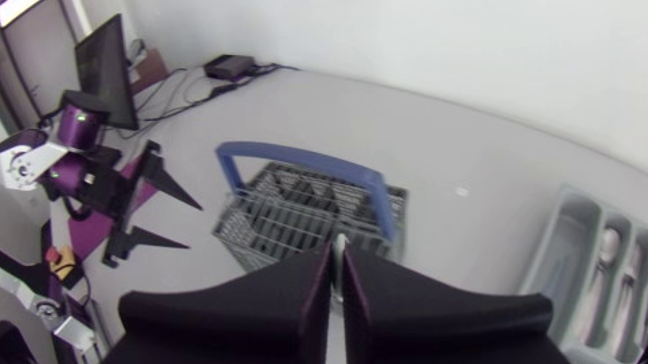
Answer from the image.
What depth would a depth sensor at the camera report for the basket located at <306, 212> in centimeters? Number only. 35.9
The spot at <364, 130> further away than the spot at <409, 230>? Yes
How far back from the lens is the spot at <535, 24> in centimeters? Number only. 43.2
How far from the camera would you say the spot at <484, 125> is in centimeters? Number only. 60.4
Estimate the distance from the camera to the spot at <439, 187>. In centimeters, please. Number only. 51.2
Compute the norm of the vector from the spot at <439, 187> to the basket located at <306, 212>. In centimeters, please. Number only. 27.2
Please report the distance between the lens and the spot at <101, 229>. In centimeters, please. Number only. 61.9
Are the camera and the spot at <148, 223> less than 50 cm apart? No
